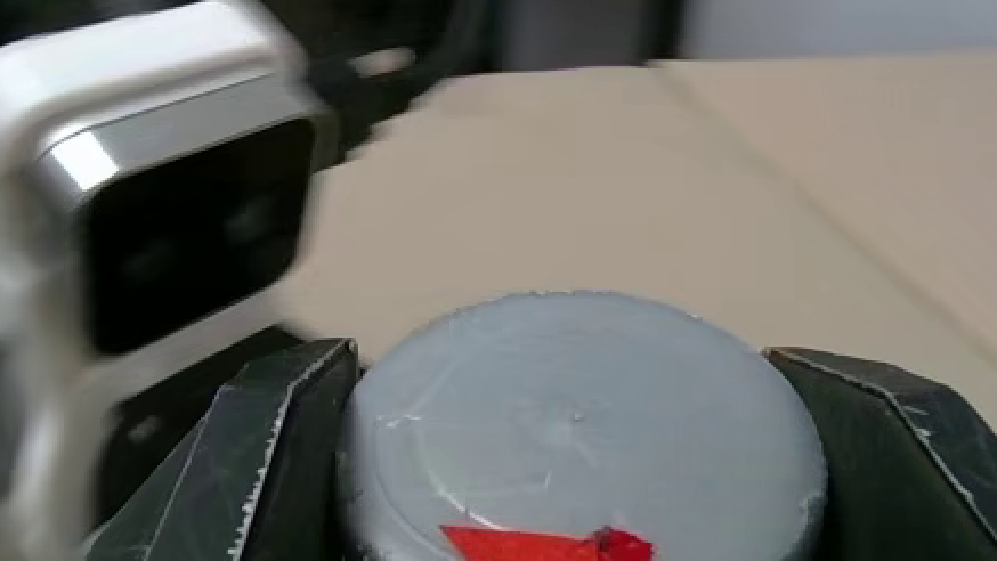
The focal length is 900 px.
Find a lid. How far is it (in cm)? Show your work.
Position in the image: (580, 482)
Edges: (341, 496), (824, 496)
Apparent size = 824 − 341 = 483 px
Physical size ≈ 4.3 cm
Depth = focal length × physical size / apparent size = 900 × 4.3 / 483 = 8.0 cm
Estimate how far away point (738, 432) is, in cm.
8.4
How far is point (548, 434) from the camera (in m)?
0.084
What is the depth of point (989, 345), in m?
0.394
